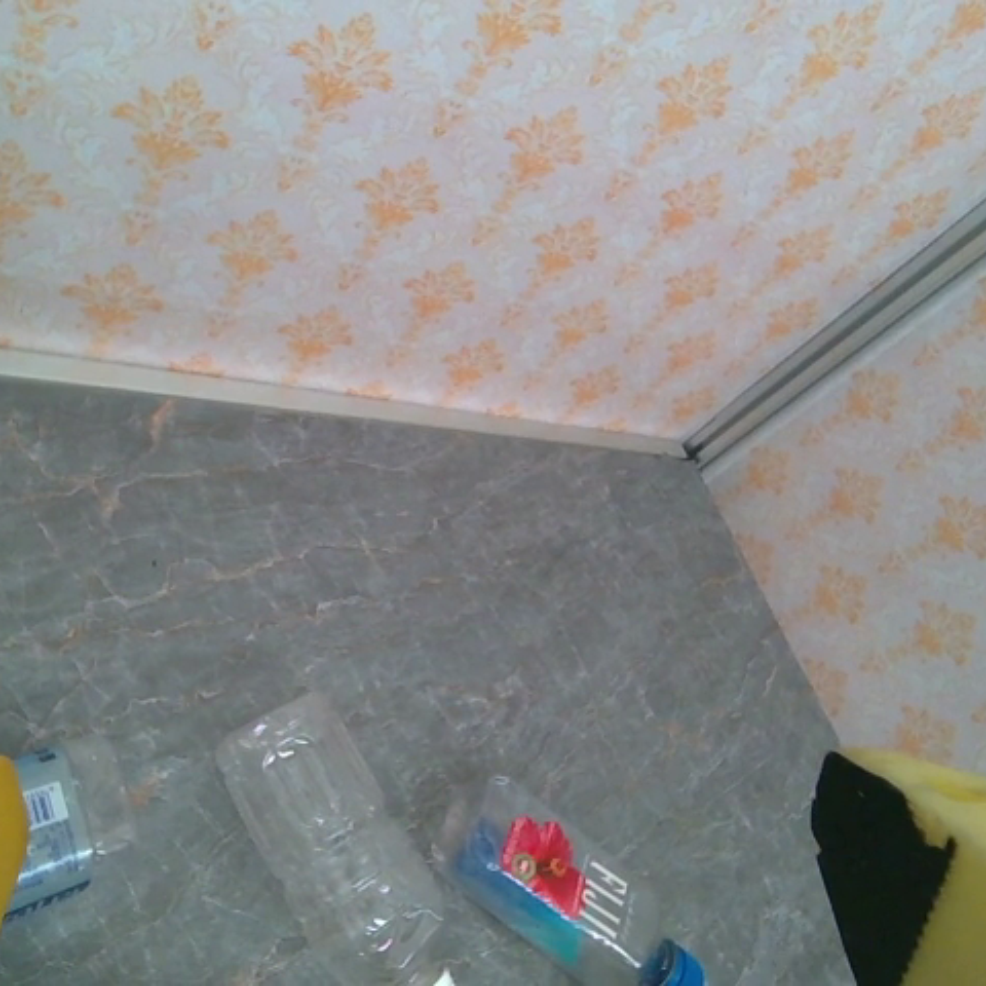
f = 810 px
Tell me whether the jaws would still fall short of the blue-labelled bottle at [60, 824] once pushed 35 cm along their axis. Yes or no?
No
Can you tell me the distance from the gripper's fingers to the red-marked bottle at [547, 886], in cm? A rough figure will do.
36 cm
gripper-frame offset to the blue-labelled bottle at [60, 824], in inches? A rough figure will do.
Left 5 in, then down 7 in, then forward 6 in
